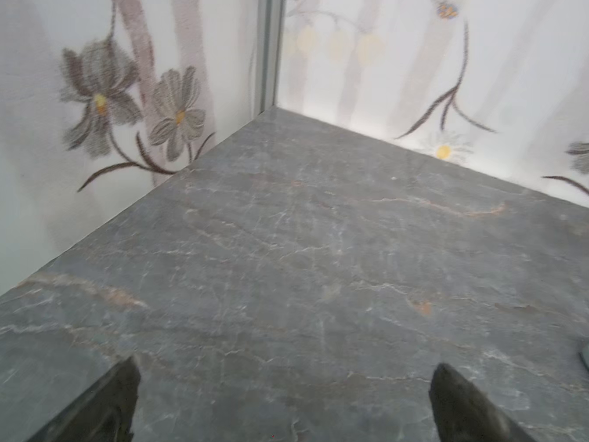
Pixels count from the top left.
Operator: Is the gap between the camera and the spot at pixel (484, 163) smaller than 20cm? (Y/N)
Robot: N
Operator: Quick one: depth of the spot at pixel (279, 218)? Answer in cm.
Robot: 30.6
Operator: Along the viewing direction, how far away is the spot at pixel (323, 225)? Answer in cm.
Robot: 30.8
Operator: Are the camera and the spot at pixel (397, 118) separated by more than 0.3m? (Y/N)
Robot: Y
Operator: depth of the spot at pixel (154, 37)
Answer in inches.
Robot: 11.8
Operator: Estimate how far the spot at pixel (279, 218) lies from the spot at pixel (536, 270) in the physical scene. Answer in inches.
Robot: 10.3
